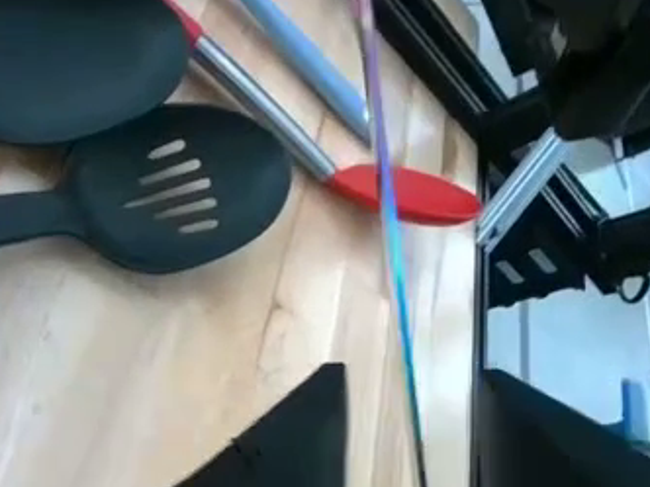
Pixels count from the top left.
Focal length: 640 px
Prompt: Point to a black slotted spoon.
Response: [165, 200]

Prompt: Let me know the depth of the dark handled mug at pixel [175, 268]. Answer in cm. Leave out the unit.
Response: Not in this picture

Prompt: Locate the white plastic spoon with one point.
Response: Not found

